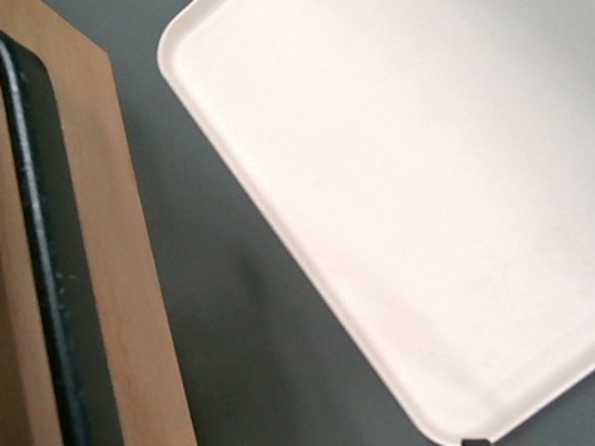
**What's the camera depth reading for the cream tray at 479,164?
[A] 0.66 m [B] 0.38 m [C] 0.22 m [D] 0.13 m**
B

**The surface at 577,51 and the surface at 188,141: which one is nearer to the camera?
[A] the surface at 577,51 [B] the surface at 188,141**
A

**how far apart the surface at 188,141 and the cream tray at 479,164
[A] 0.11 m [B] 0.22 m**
B

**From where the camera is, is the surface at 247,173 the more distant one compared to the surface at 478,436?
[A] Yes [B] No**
A

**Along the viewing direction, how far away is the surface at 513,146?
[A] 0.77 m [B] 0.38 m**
B

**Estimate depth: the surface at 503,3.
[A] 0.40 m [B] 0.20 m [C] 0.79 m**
A

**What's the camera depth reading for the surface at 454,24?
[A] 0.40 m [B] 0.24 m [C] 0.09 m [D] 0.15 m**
A

